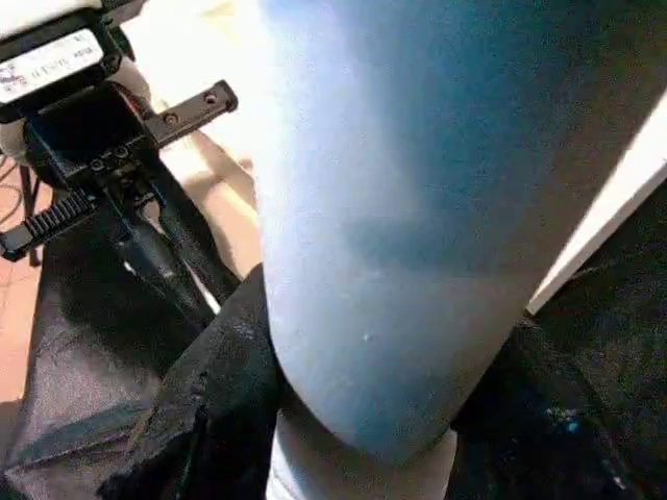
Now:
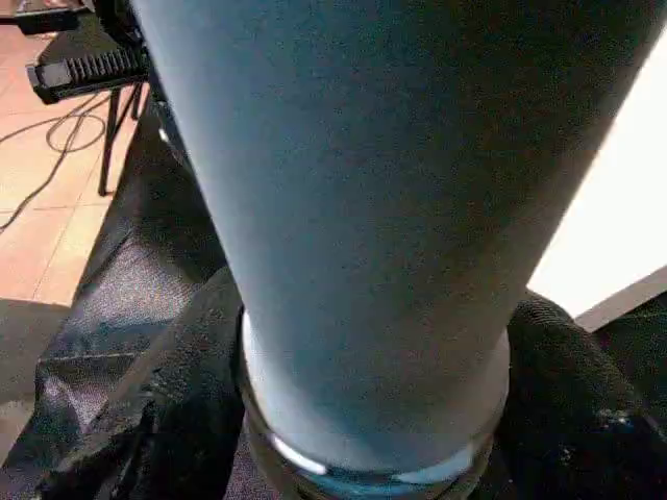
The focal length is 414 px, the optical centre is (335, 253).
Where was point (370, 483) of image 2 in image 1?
out of view
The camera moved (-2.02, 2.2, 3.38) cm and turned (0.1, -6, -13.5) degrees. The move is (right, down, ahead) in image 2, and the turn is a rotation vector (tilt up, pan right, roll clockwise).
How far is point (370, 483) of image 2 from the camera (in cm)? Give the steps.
Match in image 1: out of view, so can't triangulate
Estimated depth: about 7.7 cm
